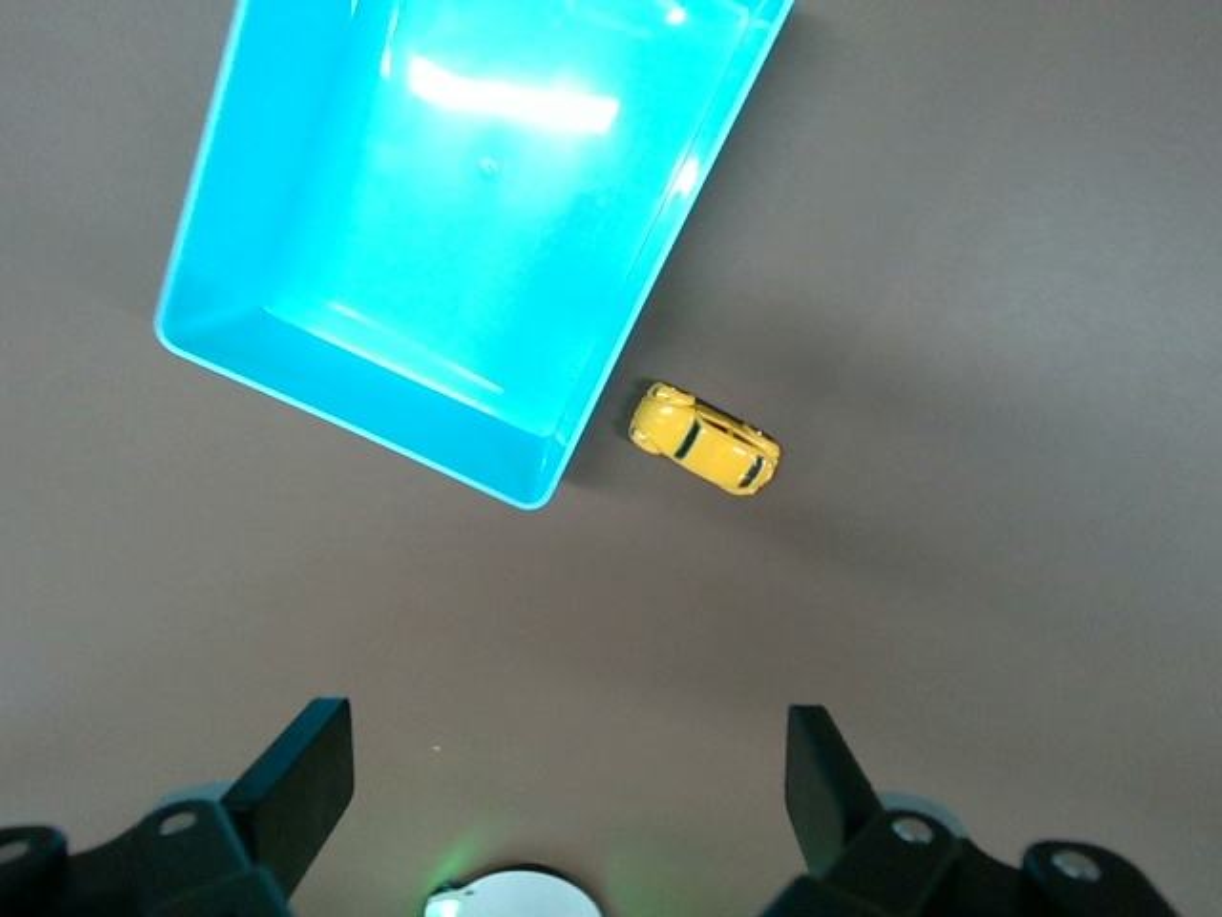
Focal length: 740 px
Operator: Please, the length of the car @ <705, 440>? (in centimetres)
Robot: 10.4 centimetres
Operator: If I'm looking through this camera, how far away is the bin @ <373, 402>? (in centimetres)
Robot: 46.7 centimetres
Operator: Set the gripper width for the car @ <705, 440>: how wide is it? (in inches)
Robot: 1.8 inches
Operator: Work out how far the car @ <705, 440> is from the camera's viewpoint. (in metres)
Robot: 0.494 metres
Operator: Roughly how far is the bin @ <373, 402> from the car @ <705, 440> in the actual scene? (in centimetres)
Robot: 21.6 centimetres
